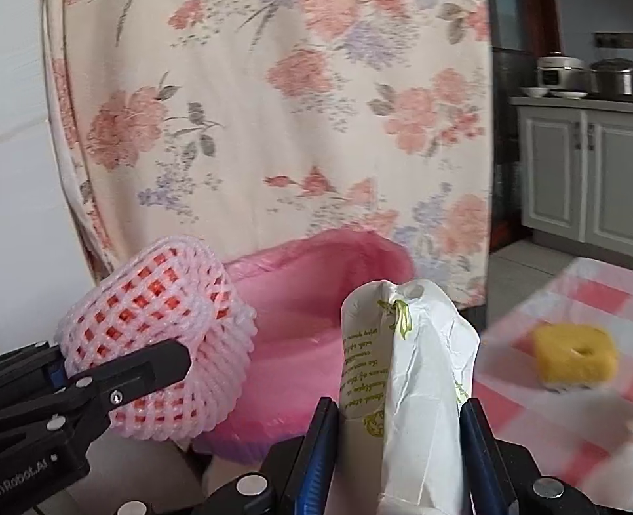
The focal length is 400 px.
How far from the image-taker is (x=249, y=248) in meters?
0.550

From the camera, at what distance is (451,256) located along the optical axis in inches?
27.74

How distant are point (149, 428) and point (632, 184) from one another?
72.38 inches

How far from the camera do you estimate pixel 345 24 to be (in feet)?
1.693

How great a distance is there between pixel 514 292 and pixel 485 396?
58.00 inches

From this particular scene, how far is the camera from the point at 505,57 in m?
1.895

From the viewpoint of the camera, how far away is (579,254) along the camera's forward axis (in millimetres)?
1692

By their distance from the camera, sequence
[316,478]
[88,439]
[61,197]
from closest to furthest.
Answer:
[316,478] < [88,439] < [61,197]

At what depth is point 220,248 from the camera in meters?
0.527

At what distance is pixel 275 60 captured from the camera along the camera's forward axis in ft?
1.634

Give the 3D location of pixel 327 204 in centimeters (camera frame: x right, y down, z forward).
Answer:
(1.4, -7.6, 57.6)

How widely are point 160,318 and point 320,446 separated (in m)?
0.102

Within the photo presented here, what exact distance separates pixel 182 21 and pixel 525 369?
545mm

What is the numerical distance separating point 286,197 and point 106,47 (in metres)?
0.323

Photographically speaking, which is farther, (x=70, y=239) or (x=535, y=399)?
(x=70, y=239)

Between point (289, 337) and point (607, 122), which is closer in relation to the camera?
point (289, 337)

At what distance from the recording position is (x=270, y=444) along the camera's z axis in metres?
0.277

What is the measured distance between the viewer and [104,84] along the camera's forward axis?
40.2cm

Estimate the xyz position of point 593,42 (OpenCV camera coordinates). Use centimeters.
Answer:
(144.8, -129.7, 165.0)

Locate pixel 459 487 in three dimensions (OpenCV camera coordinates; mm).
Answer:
(30, 50, 74)

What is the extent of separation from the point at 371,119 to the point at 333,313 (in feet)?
0.959

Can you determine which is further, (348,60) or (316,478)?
(348,60)

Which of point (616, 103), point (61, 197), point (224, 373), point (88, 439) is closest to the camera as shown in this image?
point (88, 439)
